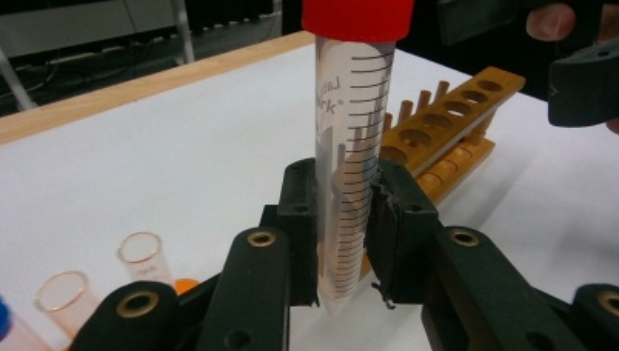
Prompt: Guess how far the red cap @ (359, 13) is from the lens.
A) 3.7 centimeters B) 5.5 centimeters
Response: B

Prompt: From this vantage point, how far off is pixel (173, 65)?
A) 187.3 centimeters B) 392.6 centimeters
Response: A

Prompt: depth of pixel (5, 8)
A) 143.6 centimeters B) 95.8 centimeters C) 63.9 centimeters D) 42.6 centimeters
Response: A

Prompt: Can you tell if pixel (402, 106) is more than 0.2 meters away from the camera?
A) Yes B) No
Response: A

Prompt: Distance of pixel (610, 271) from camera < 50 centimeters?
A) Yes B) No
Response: A

